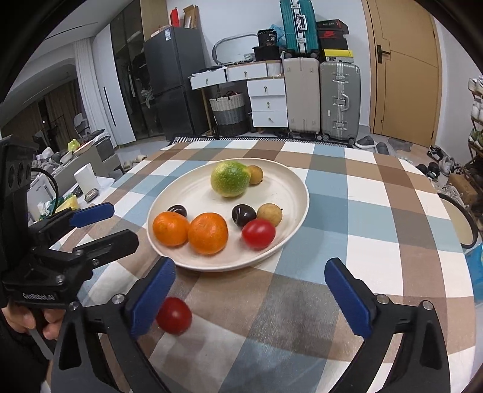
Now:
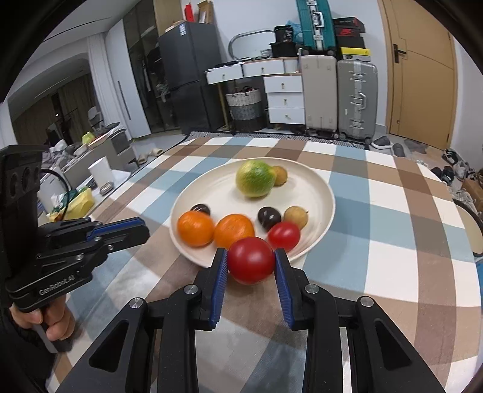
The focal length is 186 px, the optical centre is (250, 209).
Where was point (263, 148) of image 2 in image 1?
[241, 150]
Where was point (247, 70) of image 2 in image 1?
[230, 74]
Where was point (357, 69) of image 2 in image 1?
[340, 71]
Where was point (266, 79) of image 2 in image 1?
[249, 83]
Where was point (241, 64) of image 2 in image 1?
[224, 68]
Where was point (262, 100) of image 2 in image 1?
[245, 104]
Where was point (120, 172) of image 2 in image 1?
[105, 179]
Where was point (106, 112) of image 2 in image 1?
[91, 119]
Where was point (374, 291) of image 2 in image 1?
hidden
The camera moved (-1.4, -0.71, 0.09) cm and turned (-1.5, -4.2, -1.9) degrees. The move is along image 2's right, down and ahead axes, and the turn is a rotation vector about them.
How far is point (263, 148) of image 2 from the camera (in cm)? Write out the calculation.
Match in image 1: (241, 150)
Lens distortion: small
Without the rotation = (241, 150) rotated by (1.5, 4.2, 1.9) degrees = (257, 145)
Disparity in x = 257 − 263 = -6 px, too small to triangulate
Depth by eye ≈ 37.9 cm
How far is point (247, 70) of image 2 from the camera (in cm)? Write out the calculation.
Match in image 1: (230, 74)
Lens distortion: too large to triangulate
Depth by eye ≈ 135.9 cm
